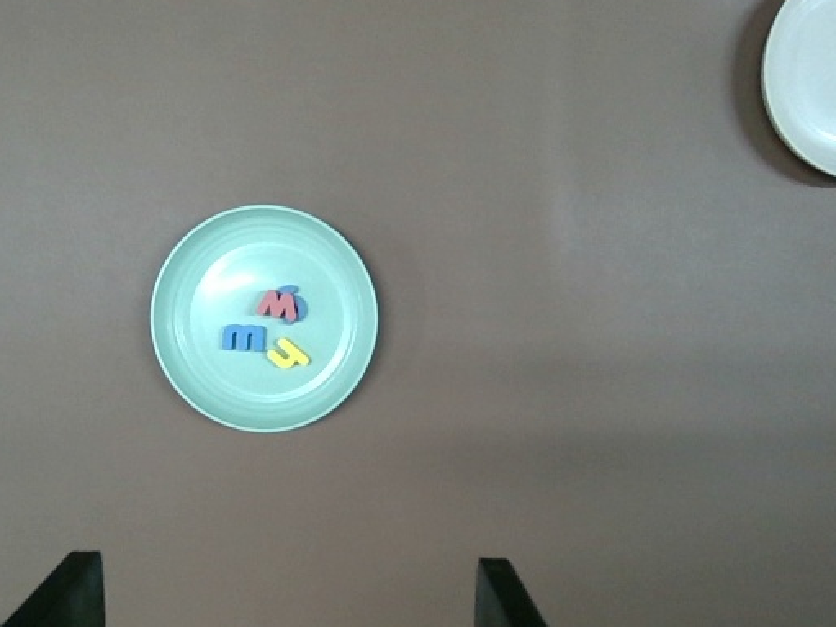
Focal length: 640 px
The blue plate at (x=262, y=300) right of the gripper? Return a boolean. false
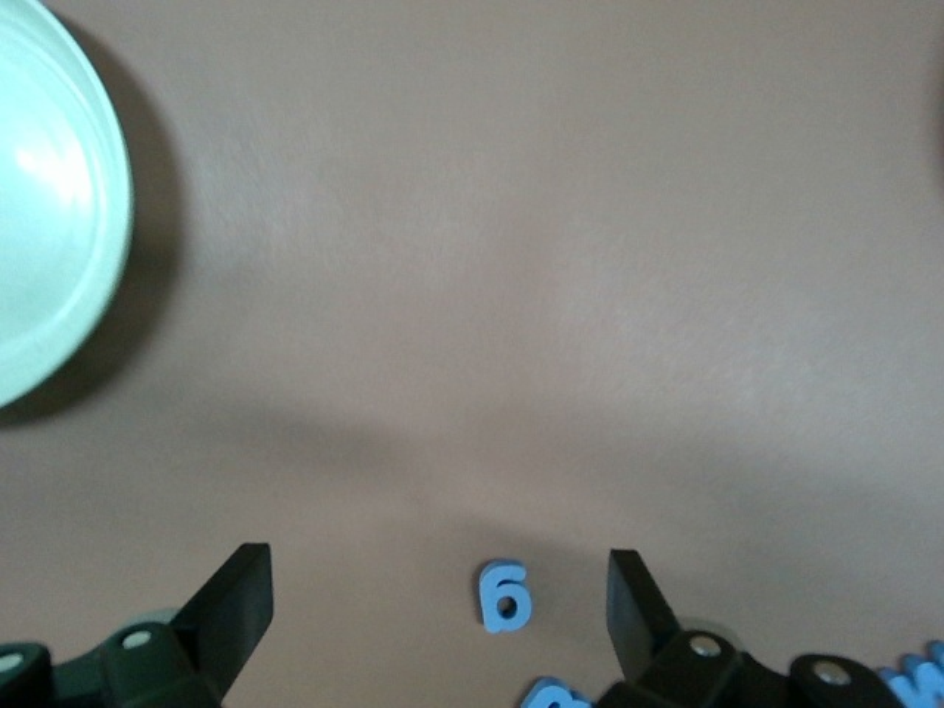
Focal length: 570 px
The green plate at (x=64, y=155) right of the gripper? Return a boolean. false
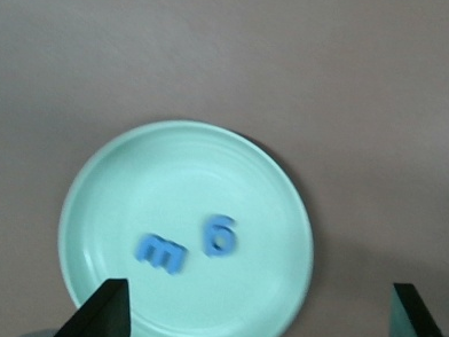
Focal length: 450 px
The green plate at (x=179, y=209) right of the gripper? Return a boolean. false
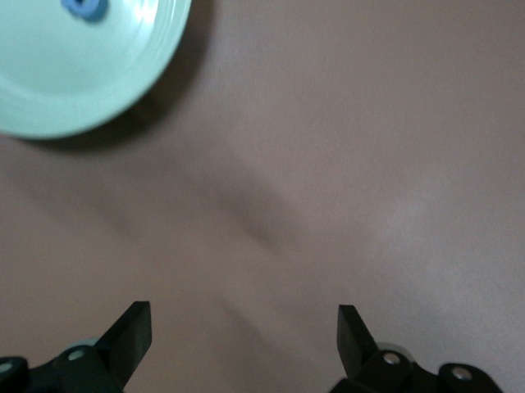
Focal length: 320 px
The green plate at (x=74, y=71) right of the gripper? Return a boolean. false
